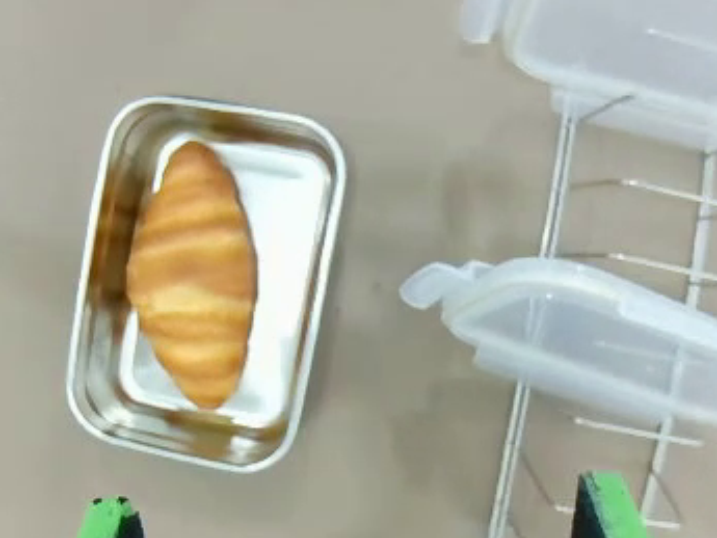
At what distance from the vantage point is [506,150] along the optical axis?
421mm

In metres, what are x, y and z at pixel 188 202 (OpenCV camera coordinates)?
(-0.090, -0.036, 0.394)

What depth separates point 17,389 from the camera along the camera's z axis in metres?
0.441

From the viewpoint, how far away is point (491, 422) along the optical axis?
42.7cm

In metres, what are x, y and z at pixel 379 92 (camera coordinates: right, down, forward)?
(0.012, -0.101, 0.424)

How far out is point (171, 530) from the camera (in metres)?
0.440

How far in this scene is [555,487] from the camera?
427 millimetres

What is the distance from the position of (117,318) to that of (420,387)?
180 millimetres

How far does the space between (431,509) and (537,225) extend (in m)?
0.177

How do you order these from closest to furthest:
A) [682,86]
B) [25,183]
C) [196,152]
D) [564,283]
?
[564,283] → [682,86] → [196,152] → [25,183]

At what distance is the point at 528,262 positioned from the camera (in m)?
0.274

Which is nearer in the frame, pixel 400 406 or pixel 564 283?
pixel 564 283

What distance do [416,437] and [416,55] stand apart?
22.0 cm

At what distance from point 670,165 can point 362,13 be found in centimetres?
19.8

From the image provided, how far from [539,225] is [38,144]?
0.994ft

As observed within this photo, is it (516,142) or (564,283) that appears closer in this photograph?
(564,283)

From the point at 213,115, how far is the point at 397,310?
14.9cm

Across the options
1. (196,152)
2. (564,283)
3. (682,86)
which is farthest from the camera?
(196,152)

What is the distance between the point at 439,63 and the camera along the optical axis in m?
0.421

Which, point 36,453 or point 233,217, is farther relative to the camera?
point 36,453

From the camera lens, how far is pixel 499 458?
428mm

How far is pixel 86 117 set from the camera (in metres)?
0.433

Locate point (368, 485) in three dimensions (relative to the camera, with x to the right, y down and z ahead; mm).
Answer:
(6, 126, 433)
